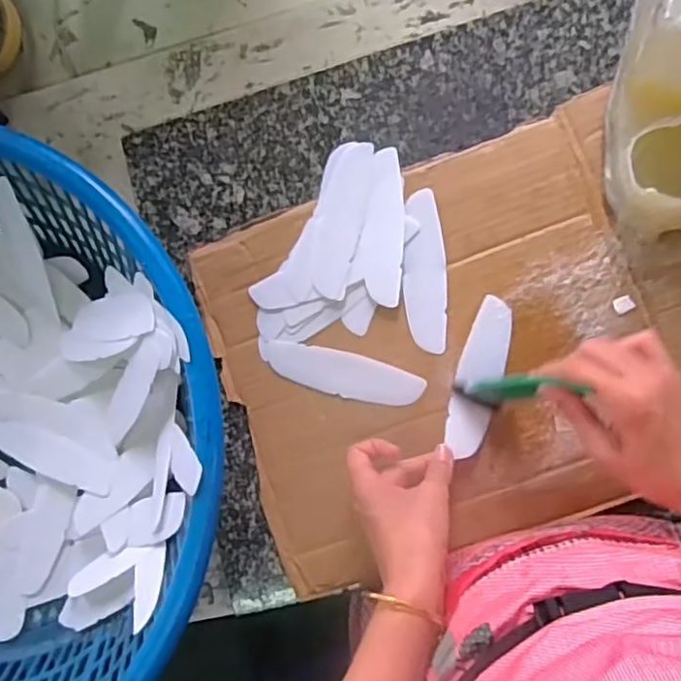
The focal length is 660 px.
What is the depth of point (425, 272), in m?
0.565
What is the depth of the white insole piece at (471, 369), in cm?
54.8
